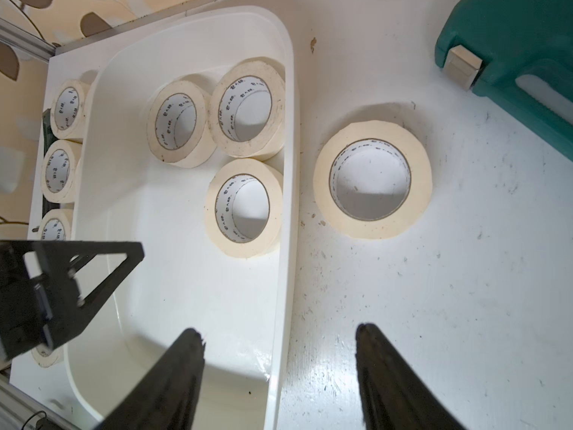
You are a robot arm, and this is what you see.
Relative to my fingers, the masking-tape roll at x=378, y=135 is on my right.
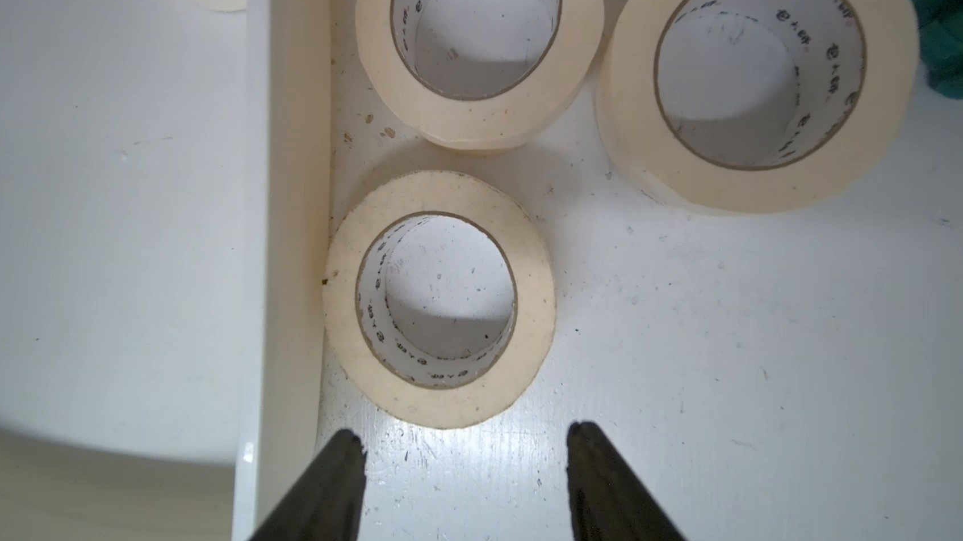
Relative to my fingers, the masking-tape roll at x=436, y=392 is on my left.
